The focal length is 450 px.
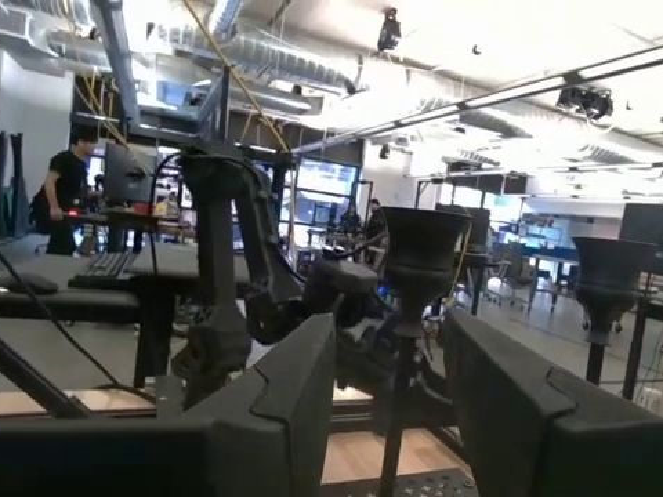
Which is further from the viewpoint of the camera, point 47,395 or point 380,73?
point 380,73

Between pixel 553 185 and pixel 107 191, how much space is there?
4657 mm

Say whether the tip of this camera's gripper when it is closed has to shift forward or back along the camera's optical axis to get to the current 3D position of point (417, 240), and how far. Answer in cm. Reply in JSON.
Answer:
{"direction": "forward", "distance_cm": 4.5}

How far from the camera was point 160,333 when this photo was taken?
1131mm

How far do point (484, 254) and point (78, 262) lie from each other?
13.655 ft

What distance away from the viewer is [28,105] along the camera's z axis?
4.82 m

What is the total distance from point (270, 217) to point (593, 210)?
17.770ft

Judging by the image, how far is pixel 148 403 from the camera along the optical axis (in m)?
0.69

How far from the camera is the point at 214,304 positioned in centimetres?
61.4

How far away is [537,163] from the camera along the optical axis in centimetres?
523.3

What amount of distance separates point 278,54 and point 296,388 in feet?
16.44

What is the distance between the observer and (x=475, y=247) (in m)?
4.77

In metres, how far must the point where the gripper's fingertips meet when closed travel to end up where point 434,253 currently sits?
0.05

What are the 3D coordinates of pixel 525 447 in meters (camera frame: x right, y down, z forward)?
(0.030, 0.030, 0.067)

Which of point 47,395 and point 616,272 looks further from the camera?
point 47,395

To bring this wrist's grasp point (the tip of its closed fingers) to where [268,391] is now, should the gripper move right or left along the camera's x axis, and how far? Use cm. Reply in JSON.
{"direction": "left", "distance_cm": 2.4}

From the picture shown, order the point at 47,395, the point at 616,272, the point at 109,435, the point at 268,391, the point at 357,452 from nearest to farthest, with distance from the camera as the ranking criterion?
1. the point at 109,435
2. the point at 268,391
3. the point at 616,272
4. the point at 47,395
5. the point at 357,452

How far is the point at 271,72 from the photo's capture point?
15.624 ft

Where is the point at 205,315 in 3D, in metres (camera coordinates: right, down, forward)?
(-0.169, 0.090, 0.611)

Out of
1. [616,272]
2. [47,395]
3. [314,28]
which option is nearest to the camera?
[616,272]

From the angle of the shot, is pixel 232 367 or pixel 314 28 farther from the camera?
pixel 314 28

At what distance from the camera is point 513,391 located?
2.73 inches

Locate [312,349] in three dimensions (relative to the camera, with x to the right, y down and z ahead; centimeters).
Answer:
(-0.3, 1.8, 8.0)

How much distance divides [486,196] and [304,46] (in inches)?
104.59

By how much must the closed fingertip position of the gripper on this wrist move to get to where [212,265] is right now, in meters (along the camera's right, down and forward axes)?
(-0.177, 0.004, 0.508)

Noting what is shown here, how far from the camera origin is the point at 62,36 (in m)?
4.49

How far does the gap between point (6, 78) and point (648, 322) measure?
244.56 inches
